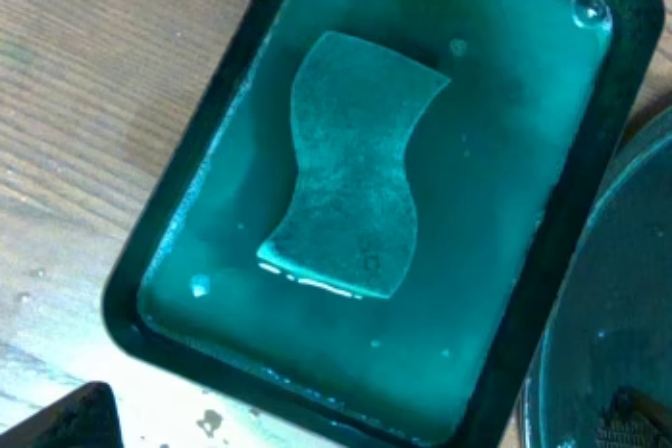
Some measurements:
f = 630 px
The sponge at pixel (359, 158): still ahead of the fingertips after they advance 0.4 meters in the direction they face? No.
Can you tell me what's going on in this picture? A wavy-sided teal sponge sits in a dark rectangular tray of teal liquid on a wooden surface, with a round dark container beside it.
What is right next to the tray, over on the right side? A round dark container
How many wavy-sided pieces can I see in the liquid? Just one
